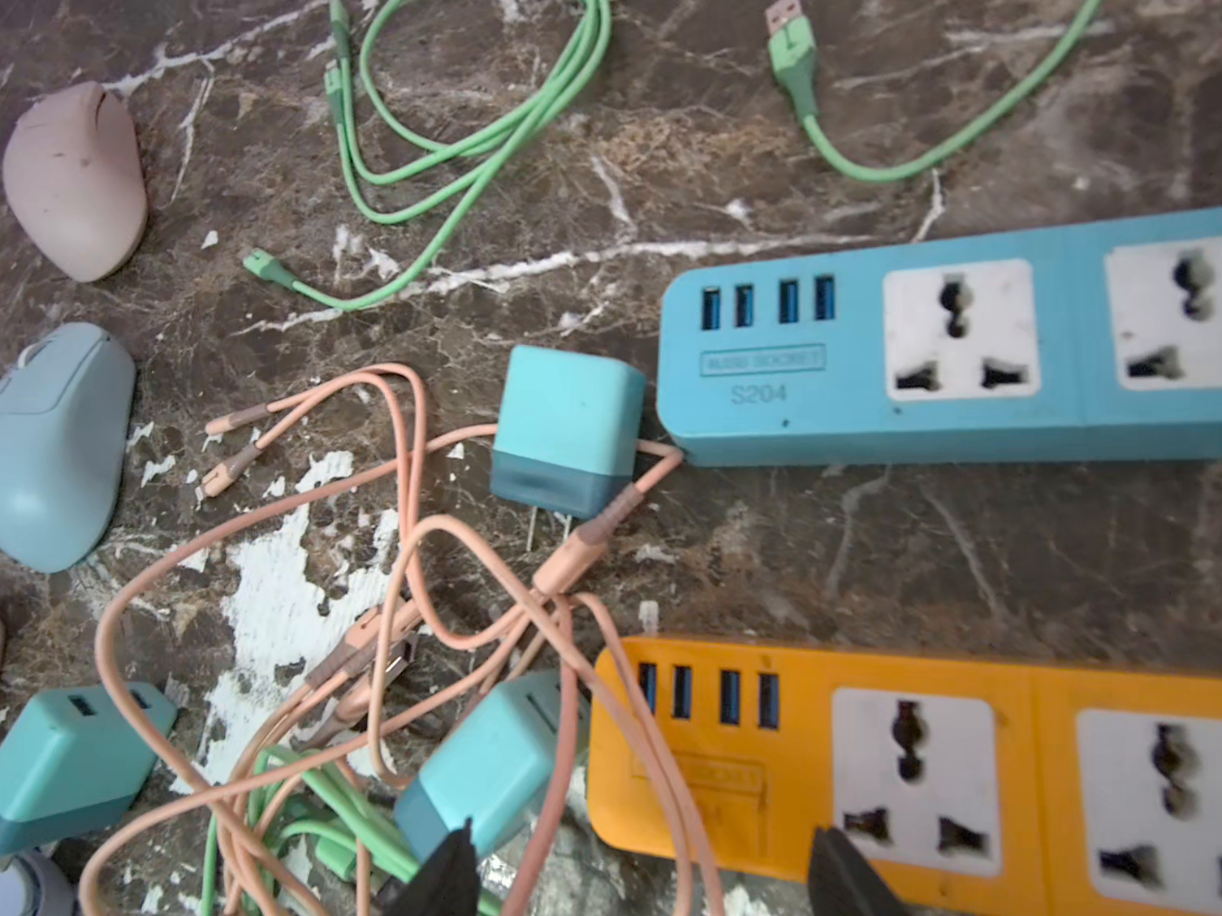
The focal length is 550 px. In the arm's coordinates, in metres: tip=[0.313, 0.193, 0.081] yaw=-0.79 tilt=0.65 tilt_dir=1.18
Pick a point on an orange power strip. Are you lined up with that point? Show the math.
Orange power strip: at (1038, 758)
Going straight down, the gripper lands at: (692, 727)
Error right in the image: about 0.076 m
Error up in the image: about 0.000 m
Image right, in the arm's axes = (cos(yaw), sin(yaw)) = (cos(-0.79), sin(-0.79)) = (0.704, -0.710)
Image up, in the arm's axes = (-sin(yaw), cos(yaw)) = (0.710, 0.704)
Move = error right * image right + error up * image up = 0.076 * (0.704, -0.710) + 0.000 * (0.710, 0.704) = (0.054, -0.054) m
Goal = tip + move = (0.313, 0.193) + (0.054, -0.054) = (0.367, 0.139) m
Distance to move = sqrt(0.054^2 + (-0.054)^2) = 0.076 m
Lined up (within 0.02 m)? 0.076 >= 0.02, so no
